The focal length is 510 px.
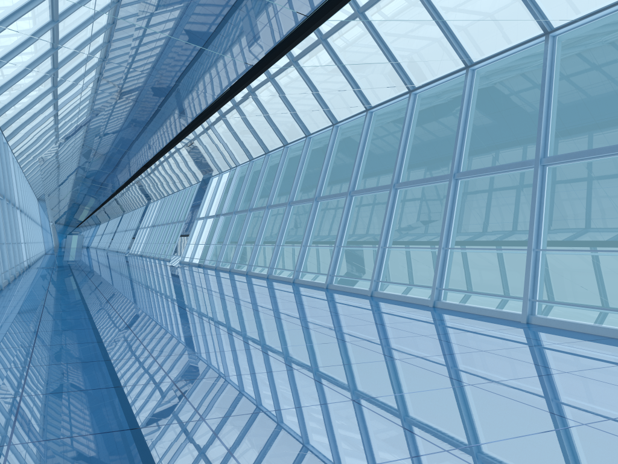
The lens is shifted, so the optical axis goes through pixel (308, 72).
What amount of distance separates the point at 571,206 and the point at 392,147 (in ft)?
70.2

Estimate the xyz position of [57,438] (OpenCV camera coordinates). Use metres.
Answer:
(-1.34, 1.94, 2.72)

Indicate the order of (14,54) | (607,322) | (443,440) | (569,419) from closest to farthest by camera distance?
(443,440), (569,419), (14,54), (607,322)

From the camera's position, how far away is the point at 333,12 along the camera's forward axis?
6056 mm

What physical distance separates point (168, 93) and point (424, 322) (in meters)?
6.01

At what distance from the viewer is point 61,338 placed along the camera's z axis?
5.53 m

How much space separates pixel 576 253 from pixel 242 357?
53.8 metres

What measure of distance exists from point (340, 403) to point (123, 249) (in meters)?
54.4

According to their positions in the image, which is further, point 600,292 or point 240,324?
point 600,292

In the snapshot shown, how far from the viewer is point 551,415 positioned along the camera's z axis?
3.15m

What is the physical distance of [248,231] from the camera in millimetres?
35330

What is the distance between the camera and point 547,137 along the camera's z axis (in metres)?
8.05

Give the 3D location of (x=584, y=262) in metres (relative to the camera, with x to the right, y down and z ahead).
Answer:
(26.47, 18.23, 49.10)

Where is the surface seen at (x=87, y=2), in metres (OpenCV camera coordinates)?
(-2.98, -0.94, 6.86)

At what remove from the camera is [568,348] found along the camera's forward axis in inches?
204

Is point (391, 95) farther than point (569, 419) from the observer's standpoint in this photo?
Yes

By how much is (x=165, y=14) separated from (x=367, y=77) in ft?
14.4

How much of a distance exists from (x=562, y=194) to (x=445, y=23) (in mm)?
51086

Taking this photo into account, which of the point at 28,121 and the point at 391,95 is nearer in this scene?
the point at 391,95

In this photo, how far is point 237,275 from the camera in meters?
16.8

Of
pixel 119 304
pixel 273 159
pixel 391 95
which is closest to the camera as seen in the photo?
pixel 119 304

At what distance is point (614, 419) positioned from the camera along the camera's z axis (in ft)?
10.1

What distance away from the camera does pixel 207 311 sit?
782 centimetres
